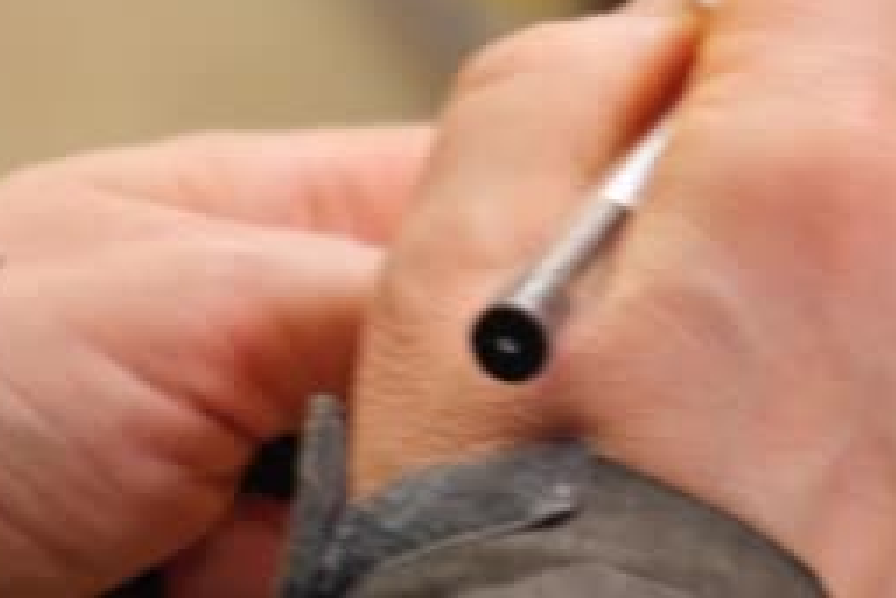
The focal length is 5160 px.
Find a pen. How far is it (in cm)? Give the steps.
Location: (558, 271)
Opposite edges: (488, 372), (666, 120)
Size in the image = √((666 - 488)² + (372 - 120)²) = 309 px
Actual size ≈ 4.8 cm
Depth = focal length × actual size / size in the image = 5160 × 4.8 / 309 = 80.2 cm
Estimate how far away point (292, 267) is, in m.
0.95
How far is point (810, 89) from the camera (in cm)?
83.4
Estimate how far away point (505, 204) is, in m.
0.84
